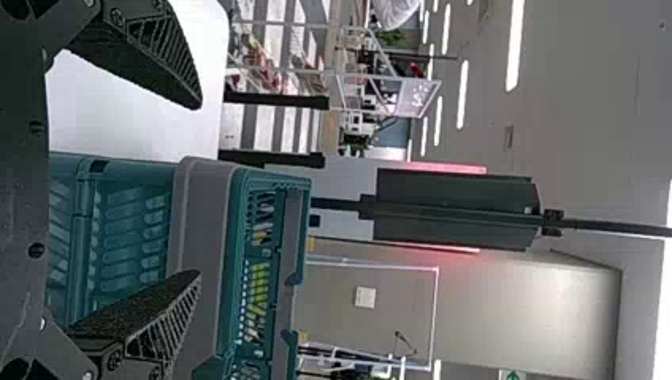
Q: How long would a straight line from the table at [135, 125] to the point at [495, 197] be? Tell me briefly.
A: It's about 1.40m.
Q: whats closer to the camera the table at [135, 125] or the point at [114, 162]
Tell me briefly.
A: That's the point at [114, 162].
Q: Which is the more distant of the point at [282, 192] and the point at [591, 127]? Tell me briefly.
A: The point at [591, 127] is the farther one.
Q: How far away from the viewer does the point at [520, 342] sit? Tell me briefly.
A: About 2.13m.
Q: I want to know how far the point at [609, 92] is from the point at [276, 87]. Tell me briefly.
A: Roughly 2.35m.
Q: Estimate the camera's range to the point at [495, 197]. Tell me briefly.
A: Roughly 1.49m from the viewpoint.
